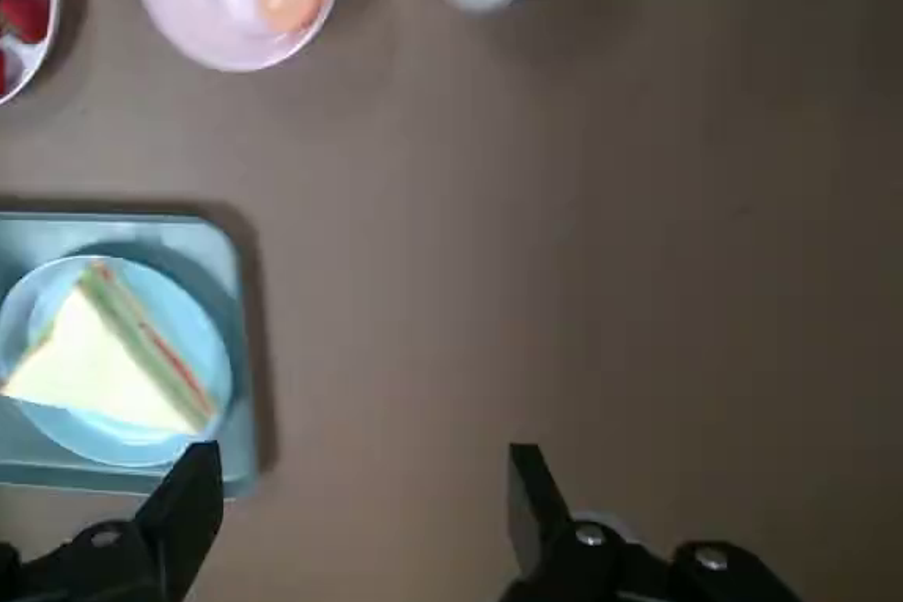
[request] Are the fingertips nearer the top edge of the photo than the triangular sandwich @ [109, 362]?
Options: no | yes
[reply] no
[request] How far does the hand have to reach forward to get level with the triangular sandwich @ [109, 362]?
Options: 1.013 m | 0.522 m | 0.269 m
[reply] 0.269 m
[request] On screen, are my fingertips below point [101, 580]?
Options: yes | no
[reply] no
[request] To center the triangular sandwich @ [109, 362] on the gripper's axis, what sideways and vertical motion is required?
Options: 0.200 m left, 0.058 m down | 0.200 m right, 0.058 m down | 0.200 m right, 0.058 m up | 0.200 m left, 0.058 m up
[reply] 0.200 m left, 0.058 m down
